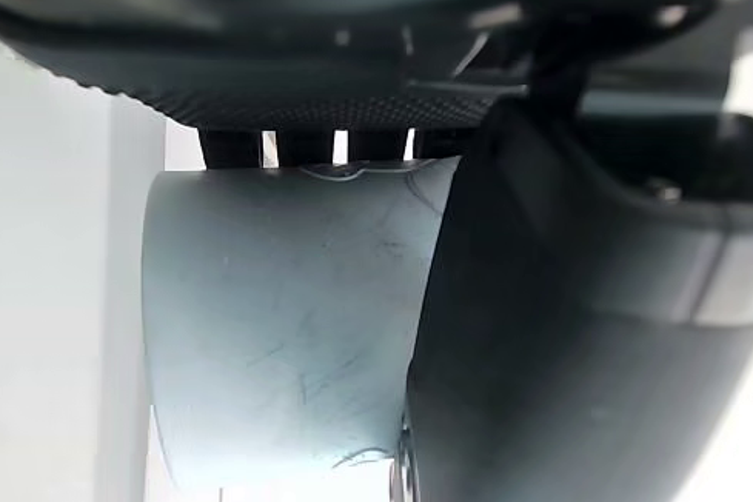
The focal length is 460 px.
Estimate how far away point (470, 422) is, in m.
0.062
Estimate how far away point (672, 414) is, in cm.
4.8
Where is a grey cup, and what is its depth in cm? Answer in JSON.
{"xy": [273, 324], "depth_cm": 8.4}
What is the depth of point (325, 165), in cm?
10.3
